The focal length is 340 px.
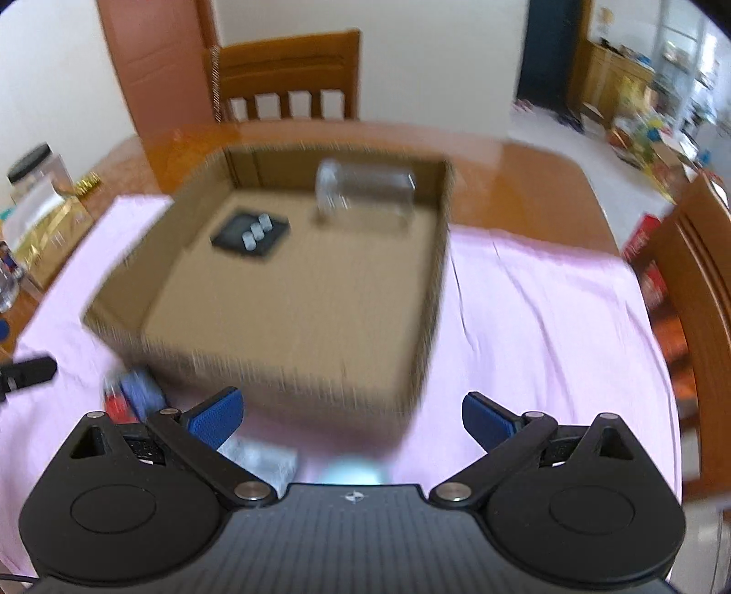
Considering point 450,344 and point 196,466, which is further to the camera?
point 450,344

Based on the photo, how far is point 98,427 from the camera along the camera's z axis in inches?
2.73

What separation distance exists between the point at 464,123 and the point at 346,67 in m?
1.46

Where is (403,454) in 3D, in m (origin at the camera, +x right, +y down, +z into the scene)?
(0.032, 0.095, 0.215)

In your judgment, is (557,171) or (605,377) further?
(557,171)

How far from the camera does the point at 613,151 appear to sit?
6.771ft

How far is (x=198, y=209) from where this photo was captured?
0.32m

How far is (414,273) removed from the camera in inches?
11.18

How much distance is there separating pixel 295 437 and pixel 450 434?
108 millimetres

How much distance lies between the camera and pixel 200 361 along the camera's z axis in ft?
0.58

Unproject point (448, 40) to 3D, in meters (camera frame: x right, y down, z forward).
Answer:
(0.498, -1.456, 1.333)

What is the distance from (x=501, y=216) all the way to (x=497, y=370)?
7.72 inches

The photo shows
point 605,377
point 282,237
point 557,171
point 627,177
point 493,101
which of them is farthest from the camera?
point 627,177

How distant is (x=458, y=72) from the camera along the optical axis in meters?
1.48

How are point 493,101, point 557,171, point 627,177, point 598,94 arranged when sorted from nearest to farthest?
point 557,171 < point 493,101 < point 627,177 < point 598,94

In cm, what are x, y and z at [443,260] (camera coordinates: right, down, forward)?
(5.6, -3.4, 21.2)

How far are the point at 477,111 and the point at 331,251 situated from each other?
1915mm

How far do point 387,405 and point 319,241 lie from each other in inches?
7.73

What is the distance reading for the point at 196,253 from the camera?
31.1cm

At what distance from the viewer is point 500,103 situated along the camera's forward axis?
1561mm

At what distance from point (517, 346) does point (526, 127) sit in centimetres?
269.9

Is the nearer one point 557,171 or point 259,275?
point 259,275

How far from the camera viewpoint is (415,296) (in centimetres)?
26.9
